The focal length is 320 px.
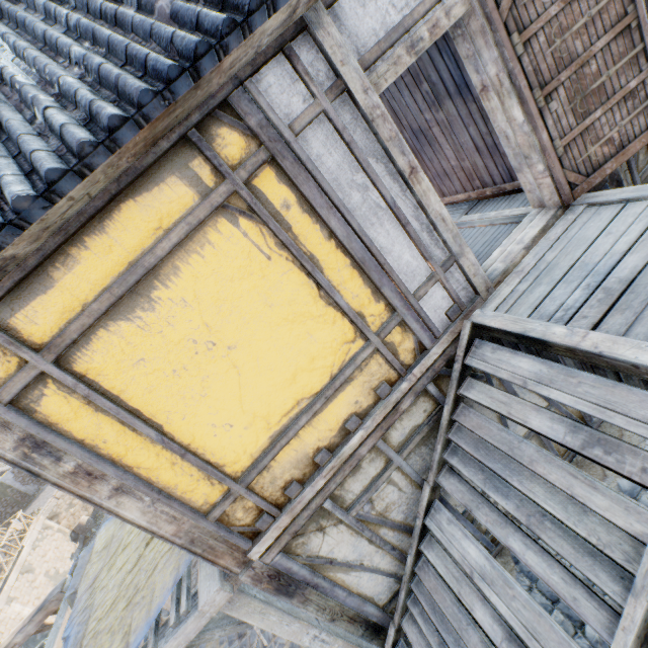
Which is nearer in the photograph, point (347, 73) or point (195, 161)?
point (195, 161)

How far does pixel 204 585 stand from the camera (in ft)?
10.3

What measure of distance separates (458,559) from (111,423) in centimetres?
325

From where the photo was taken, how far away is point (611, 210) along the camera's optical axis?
3041 millimetres

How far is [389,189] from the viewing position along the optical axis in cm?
280

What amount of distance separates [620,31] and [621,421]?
340 centimetres

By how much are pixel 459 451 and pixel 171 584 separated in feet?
10.7

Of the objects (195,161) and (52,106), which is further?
(195,161)

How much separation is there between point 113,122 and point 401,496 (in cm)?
393

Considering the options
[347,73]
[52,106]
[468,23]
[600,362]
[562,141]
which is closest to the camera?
[52,106]

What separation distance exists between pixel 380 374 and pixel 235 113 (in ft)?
8.02

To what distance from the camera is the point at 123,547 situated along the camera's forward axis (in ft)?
14.9

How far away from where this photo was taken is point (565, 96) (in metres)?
3.01

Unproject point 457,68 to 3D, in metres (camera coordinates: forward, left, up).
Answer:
(3.89, -1.60, 3.07)

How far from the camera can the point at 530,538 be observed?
2.53 m

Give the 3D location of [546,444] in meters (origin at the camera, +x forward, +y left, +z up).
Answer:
(4.23, -2.90, -1.58)

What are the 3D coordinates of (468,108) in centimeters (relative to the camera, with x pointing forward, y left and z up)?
(418, -186, 277)

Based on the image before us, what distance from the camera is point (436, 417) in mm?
3445

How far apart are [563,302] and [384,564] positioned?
3316mm

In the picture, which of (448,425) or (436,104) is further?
(436,104)

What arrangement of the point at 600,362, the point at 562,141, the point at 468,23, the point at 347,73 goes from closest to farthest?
the point at 600,362 < the point at 347,73 < the point at 468,23 < the point at 562,141

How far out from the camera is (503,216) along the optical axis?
4.35m

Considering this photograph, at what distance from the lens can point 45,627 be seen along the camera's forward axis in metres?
5.36
